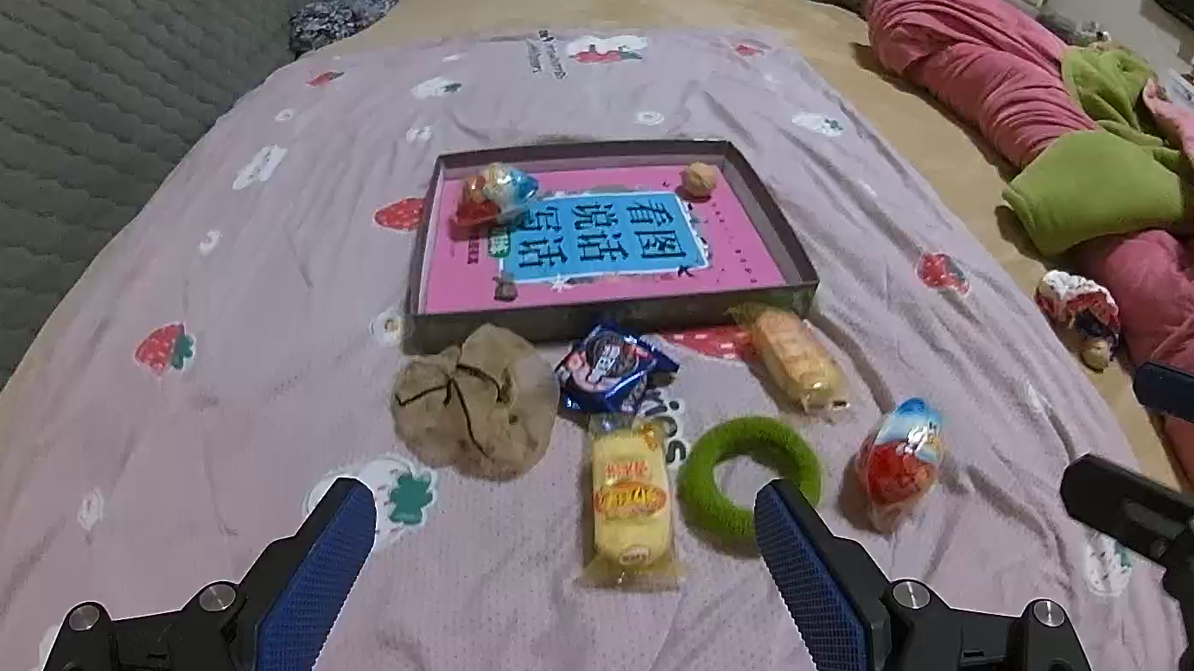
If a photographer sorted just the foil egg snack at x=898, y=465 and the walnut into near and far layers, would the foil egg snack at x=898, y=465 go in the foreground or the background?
The foreground.
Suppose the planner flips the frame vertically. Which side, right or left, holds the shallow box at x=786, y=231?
Right.
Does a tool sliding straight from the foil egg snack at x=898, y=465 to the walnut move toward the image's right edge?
No.
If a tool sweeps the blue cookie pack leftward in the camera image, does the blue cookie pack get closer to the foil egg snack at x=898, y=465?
No.
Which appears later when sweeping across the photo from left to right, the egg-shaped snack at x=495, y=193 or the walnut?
The walnut.
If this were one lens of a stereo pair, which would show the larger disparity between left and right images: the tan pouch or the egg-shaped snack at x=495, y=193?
The tan pouch.
